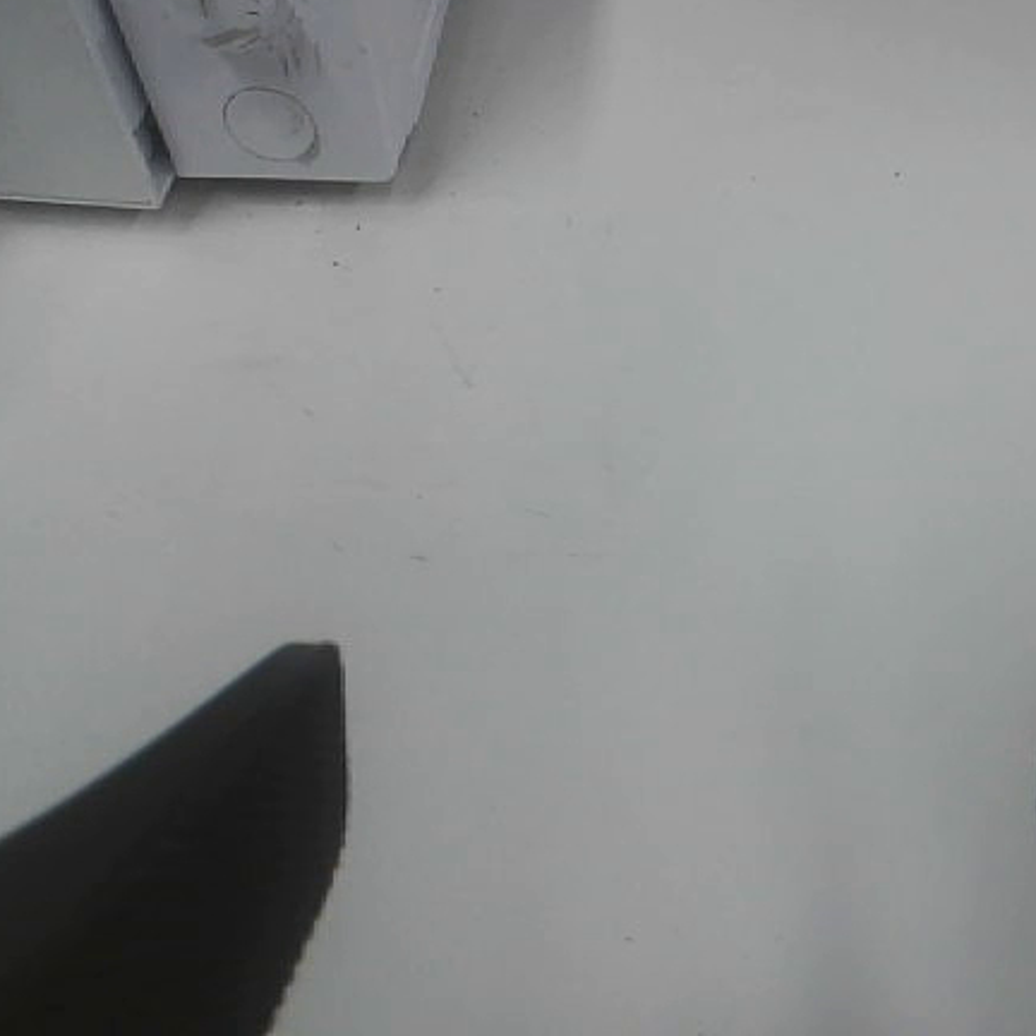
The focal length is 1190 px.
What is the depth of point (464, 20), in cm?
62.5
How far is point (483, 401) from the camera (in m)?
0.46
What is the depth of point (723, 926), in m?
0.33
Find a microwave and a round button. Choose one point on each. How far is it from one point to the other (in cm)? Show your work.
Microwave: at (135, 39), depth ≈ 46.3 cm
Round button: at (269, 123), depth ≈ 49.2 cm
Offset in the image plane ≈ 4.8 cm
Depth offset = 49.2 − 46.3 = 2.9 cm
Distance = √(offset in the image plane² + depth offset²) = √(4.8² + 2.9²) = 5.6 cm
